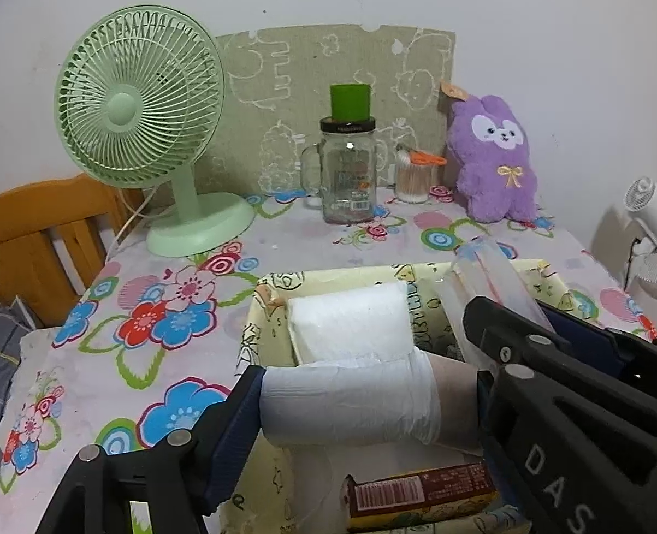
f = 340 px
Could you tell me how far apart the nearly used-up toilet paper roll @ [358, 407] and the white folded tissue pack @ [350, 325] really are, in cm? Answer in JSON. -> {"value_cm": 9.0}
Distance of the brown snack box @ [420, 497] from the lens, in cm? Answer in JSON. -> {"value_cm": 11.8}
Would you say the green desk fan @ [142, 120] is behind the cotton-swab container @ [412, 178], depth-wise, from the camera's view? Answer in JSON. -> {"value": false}
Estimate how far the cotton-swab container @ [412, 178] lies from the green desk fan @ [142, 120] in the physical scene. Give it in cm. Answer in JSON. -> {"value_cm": 37.3}
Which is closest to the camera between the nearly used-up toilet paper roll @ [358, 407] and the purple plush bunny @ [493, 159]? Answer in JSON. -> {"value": "nearly used-up toilet paper roll"}
